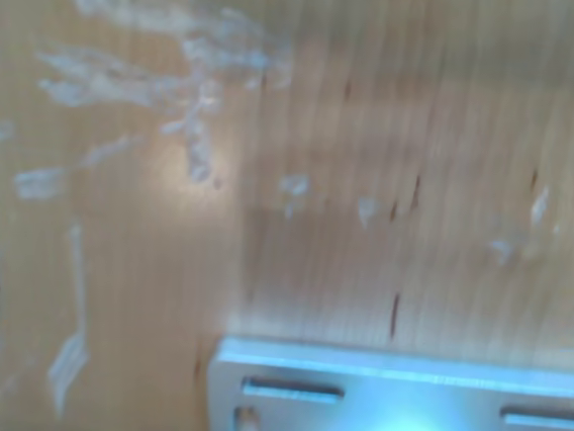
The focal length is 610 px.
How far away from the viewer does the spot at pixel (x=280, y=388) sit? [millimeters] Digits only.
180
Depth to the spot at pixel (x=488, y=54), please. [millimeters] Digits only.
131
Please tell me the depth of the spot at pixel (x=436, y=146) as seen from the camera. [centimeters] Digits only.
14.3
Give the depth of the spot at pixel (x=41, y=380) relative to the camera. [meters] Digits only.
0.197
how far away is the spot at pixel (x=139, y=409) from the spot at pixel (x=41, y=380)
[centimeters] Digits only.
3.2
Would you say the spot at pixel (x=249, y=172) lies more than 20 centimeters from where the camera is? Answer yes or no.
No.
